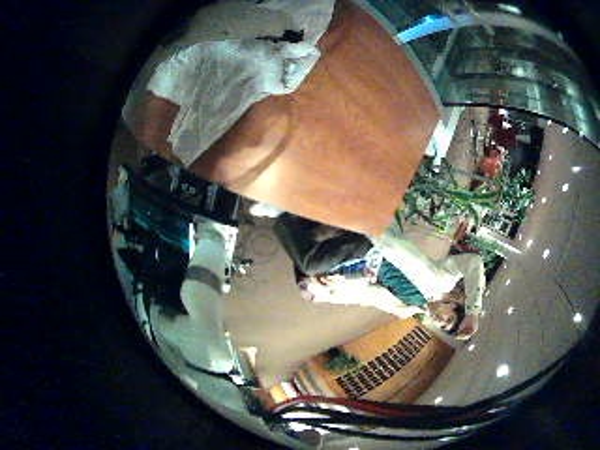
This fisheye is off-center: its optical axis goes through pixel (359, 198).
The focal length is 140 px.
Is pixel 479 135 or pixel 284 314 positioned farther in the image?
pixel 479 135

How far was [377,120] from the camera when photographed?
36.9cm

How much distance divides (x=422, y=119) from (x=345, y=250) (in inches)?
27.64

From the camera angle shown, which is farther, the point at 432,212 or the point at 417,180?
the point at 432,212

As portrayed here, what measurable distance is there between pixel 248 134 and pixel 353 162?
0.257m

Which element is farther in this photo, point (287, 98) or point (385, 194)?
point (385, 194)

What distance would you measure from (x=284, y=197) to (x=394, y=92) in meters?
0.435

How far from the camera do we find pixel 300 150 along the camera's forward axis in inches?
11.34

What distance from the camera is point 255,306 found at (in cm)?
108.7

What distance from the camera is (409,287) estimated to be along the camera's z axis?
0.744 metres

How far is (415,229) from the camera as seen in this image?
2.449 metres

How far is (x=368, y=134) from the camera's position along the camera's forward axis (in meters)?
0.369

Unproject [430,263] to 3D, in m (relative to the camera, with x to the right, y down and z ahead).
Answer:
(0.407, 0.376, 0.713)

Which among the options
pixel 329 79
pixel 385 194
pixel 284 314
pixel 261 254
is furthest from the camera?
pixel 284 314

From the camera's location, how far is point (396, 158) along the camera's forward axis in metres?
0.459

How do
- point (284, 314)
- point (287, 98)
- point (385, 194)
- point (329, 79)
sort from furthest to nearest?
point (284, 314) → point (385, 194) → point (329, 79) → point (287, 98)

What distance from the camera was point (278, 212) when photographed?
34.18 inches

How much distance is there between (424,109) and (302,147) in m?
0.477

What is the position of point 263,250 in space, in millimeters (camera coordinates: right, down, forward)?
(-814, 442, 1003)

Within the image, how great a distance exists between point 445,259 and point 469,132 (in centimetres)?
353.2

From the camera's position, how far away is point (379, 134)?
0.389 meters

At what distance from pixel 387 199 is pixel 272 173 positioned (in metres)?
0.371

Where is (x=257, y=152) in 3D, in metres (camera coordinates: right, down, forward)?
(-0.205, -0.091, 0.237)
